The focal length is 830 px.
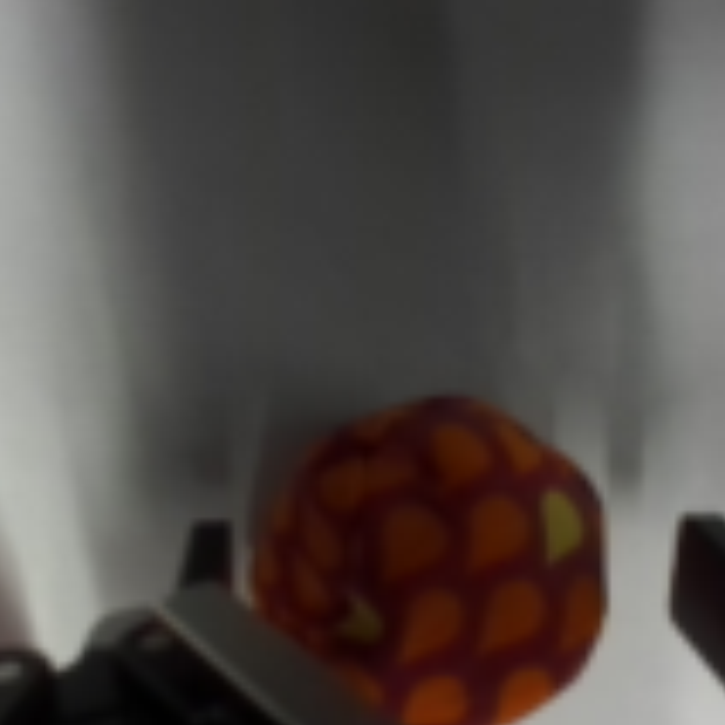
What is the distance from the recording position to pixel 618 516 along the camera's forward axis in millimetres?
186

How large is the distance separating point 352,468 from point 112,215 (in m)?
0.071

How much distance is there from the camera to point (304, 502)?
0.141 metres

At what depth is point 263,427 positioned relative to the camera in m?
0.173

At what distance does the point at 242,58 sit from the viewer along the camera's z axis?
160mm

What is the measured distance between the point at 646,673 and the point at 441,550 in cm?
9.1

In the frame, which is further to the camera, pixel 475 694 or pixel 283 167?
pixel 283 167

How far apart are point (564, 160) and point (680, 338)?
0.045 m

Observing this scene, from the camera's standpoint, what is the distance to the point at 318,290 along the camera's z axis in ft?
0.556

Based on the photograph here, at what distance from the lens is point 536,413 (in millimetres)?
180

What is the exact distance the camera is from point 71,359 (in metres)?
0.166

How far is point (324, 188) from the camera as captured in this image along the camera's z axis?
166mm

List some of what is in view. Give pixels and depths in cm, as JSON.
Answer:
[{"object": "red ball", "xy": [434, 571], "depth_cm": 13.3}]

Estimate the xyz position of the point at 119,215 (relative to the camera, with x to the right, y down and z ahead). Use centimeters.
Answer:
(-4.8, -2.9, 16.2)

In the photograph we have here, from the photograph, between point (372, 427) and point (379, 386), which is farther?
point (379, 386)

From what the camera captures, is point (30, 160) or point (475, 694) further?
point (30, 160)

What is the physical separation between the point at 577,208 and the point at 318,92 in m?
0.056

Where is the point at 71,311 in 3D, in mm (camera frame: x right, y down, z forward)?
(-59, -10, 165)
